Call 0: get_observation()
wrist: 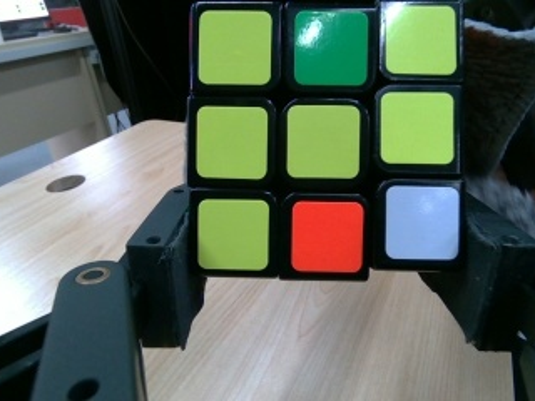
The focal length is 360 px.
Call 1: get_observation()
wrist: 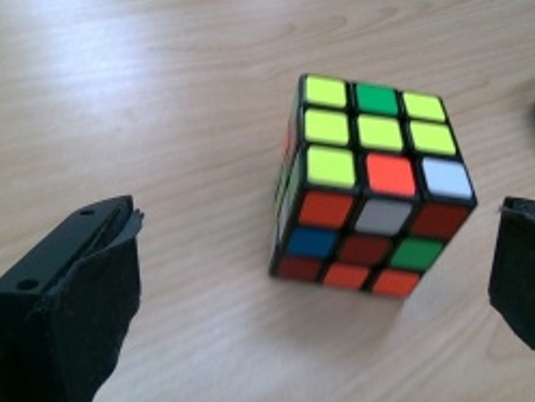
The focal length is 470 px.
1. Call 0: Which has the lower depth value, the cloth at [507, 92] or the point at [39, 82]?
the cloth at [507, 92]
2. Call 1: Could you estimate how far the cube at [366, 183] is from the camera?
139mm
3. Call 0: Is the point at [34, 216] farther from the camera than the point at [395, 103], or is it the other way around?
the point at [34, 216]
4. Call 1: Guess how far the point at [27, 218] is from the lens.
179mm
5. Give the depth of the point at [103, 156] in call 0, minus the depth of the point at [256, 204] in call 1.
358mm
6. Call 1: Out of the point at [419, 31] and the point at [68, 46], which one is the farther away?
the point at [419, 31]
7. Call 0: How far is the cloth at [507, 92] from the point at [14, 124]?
1778mm
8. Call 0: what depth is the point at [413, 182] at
80mm
